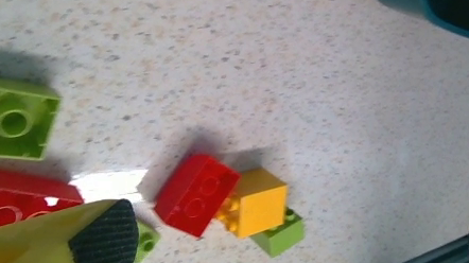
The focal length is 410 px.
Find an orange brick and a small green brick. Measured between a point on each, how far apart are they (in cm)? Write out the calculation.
Orange brick: at (256, 202), depth ≈ 27.7 cm
Small green brick: at (276, 232), depth ≈ 29.9 cm
Difference in the image plane ≈ 3.2 cm
Depth difference = 29.9 - 27.7 = 2.2 cm
Distance = sqrt(difference in the image plane^2 + depth difference^2) = sqrt(3.2^2 + 2.2^2) = 3.9 cm
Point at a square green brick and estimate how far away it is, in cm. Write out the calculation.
Pixel: (11, 120)
Opposite edges: (3, 157), (22, 81)
Size in pixels = sqrt((22 - 3)^2 + (157 - 81)^2) = 78 px
Actual size ≈ 3.5 cm
Depth = focal length * actual size / size in pixels = 410 * 3.5 / 78 = 18.4 cm
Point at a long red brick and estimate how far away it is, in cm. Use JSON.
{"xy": [0, 203], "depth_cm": 19.0}
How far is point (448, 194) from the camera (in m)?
0.533
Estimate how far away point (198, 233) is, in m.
0.262
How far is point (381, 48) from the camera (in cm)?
37.6
